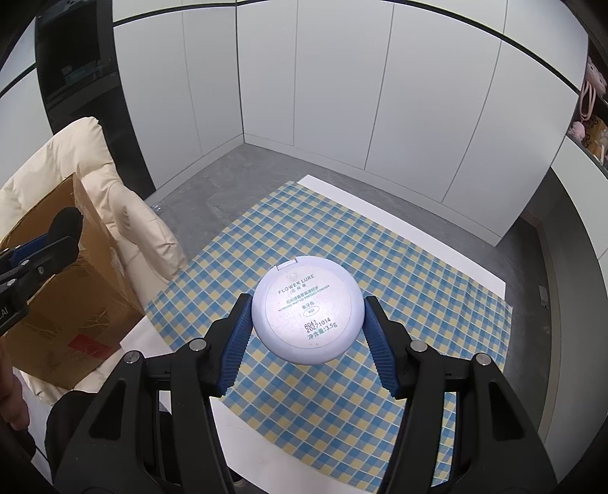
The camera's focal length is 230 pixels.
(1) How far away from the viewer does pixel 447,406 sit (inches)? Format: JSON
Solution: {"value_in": 9}
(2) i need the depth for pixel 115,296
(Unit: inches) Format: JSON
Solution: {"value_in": 10}
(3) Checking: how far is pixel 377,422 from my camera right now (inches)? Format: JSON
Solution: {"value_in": 9}
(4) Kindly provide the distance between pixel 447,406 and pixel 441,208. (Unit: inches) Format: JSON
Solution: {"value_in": 44}
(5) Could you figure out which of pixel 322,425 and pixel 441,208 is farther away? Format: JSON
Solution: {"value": "pixel 441,208"}
